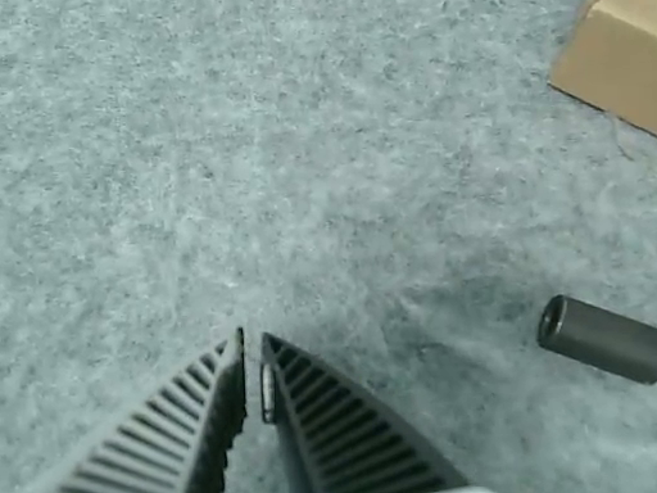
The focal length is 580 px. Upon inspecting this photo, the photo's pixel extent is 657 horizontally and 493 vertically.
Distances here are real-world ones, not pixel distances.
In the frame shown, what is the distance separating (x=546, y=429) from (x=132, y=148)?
0.517 feet

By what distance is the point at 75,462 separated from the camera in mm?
87

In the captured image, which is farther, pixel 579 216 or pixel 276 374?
pixel 579 216

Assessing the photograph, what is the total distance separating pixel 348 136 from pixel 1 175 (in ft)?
0.376

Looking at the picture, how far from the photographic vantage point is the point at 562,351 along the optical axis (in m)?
0.178

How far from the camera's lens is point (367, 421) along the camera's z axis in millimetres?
101

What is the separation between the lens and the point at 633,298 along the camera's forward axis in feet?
0.640

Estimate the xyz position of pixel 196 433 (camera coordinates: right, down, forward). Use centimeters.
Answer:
(-2.2, 3.1, 9.5)

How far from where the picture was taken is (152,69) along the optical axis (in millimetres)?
203

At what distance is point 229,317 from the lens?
177 millimetres

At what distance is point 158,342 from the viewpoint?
173 millimetres

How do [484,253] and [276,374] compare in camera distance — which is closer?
[276,374]

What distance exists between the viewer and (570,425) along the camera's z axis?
0.180 metres

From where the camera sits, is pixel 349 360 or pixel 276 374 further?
pixel 349 360

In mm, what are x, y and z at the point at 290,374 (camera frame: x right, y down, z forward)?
(-8, 26, 116)

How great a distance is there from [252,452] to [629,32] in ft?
0.577

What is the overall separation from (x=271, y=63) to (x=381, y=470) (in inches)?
6.22
